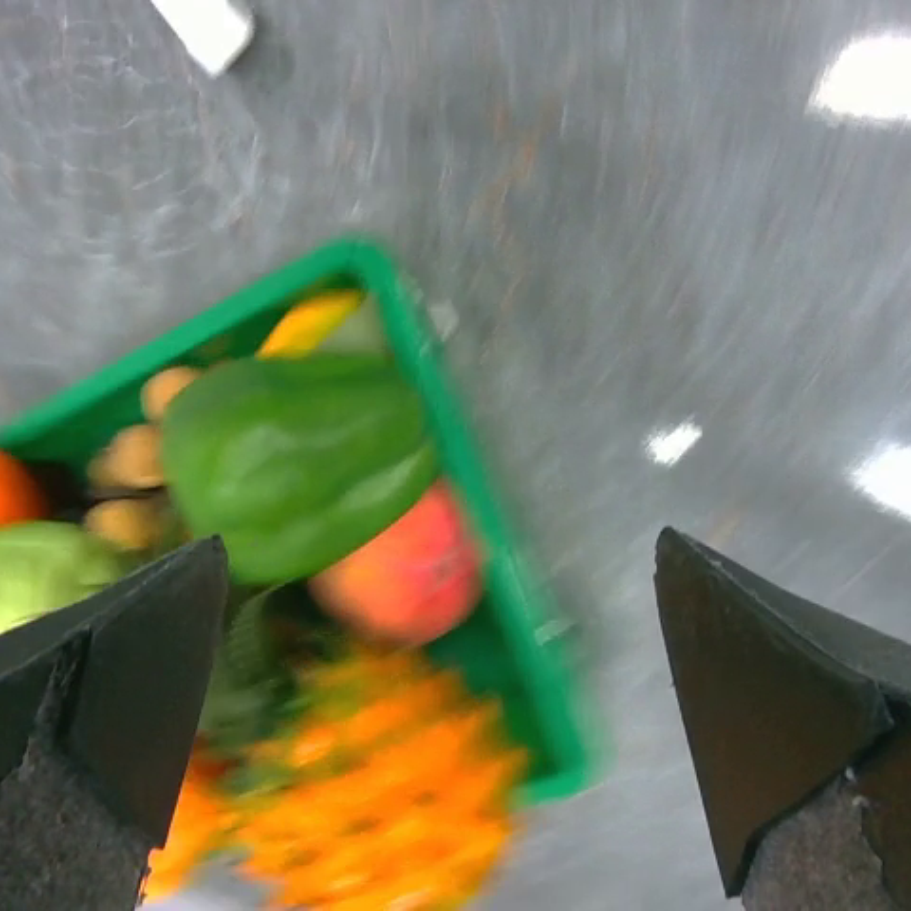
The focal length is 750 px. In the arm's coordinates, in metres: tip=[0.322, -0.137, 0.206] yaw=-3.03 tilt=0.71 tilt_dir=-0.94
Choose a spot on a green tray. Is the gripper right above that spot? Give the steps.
Green tray: at (80, 431)
Where the gripper would land: (622, 387)
Offset right in the picture ≈ -0.262 m
Offset up in the picture ≈ -0.030 m
Picture right, in the arm's axes = (cos(yaw), sin(yaw)) = (cos(-3.03), sin(-3.03)) = (-0.994, -0.111)
Picture up, in the arm's axes = (-sin(yaw), cos(yaw)) = (0.111, -0.994)
Move = offset right × picture right + offset up × picture up = -0.262 × (-0.994, -0.111) + (-0.030) × (0.111, -0.994) = (0.257, 0.059) m
Goal = tip + move = (0.322, -0.137) + (0.257, 0.059) = (0.579, -0.078) m
Distance to move = √(0.257² + 0.059²) = 0.264 m
Lined up (within 0.02 m)? 0.264 ≥ 0.02, so no
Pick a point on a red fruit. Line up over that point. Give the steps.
Red fruit: at (405, 587)
Where the gripper would land: (622, 387)
Offset right in the picture ≈ -0.066 m
Offset up in the picture ≈ -0.070 m
Picture right, in the arm's axes = (cos(yaw), sin(yaw)) = (cos(-3.03), sin(-3.03)) = (-0.994, -0.111)
Picture up, in the arm's axes = (-sin(yaw), cos(yaw)) = (0.111, -0.994)
Move = offset right × picture right + offset up × picture up = -0.066 × (-0.994, -0.111) + (-0.070) × (0.111, -0.994) = (0.058, 0.077) m
Goal = tip + move = (0.322, -0.137) + (0.058, 0.077) = (0.380, -0.060) m
Distance to move = √(0.058² + 0.077²) = 0.096 m
Already lined up (within 0.02 m)? 0.096 ≥ 0.02, so no
